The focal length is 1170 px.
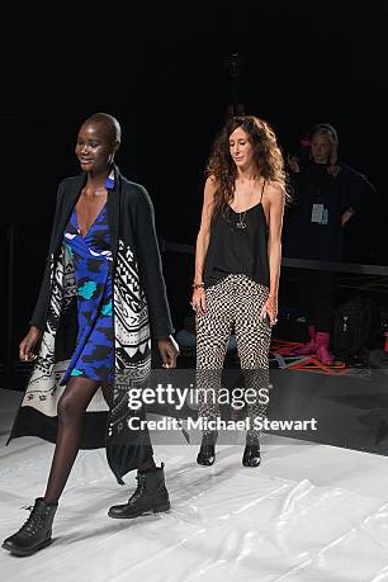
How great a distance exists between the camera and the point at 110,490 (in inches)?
186

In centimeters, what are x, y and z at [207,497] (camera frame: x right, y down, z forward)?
(5, 82, 464)

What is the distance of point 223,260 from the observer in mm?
4912

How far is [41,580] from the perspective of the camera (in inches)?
149

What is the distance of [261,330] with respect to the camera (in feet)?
16.2

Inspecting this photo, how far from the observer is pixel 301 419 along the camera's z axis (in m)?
5.75

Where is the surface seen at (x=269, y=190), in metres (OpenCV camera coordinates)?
(0.31, -0.42, 4.87)

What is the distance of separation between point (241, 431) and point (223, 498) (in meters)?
1.01

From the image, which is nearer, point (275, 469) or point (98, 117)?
point (98, 117)

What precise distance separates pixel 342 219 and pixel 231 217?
1999 millimetres

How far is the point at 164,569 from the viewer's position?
3.88m

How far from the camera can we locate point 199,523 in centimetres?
435

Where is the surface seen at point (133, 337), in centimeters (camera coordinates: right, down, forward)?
(-22, 17, 423)

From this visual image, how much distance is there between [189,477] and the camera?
4.93 metres

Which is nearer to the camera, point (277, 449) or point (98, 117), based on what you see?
point (98, 117)

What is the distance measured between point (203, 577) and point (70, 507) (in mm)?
853

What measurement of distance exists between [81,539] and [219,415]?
1.77 metres

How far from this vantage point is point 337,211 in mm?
6750

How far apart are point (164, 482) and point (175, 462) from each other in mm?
686

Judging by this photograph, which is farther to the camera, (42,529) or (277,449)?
(277,449)

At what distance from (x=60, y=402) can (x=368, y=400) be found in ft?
7.68
